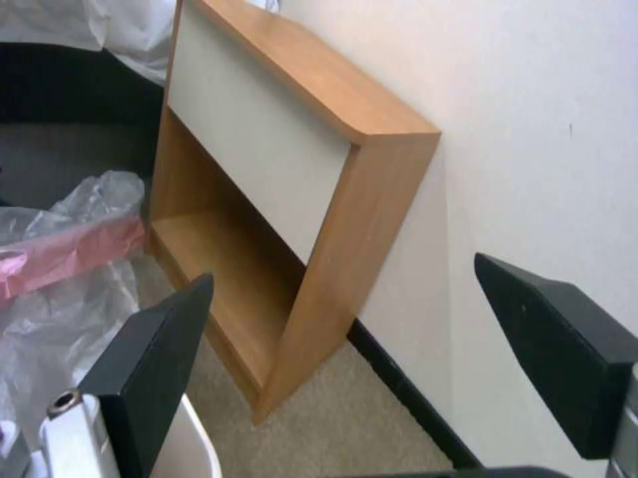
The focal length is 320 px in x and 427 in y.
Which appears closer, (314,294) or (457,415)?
(314,294)

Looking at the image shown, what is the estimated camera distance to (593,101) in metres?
0.493

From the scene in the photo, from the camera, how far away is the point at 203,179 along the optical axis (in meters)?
0.763

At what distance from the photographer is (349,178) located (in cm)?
40.5

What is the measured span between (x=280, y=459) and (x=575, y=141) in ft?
2.104

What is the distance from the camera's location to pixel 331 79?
0.523 meters

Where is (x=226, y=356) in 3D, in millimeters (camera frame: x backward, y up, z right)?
(-647, -175, -184)

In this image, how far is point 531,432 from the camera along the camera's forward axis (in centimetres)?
61.2

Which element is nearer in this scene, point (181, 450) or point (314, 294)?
point (181, 450)

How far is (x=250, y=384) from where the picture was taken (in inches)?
24.46

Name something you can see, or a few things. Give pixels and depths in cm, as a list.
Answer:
- table (319,93): 40.9 cm

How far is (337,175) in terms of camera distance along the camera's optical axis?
15.83 inches

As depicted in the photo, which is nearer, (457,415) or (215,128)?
(215,128)

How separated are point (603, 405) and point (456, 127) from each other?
618mm

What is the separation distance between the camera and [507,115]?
567mm

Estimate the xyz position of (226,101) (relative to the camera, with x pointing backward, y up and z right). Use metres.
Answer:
(-0.505, 0.163, -0.145)

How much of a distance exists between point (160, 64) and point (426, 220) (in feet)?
1.948

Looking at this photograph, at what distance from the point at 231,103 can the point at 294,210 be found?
16.9 cm
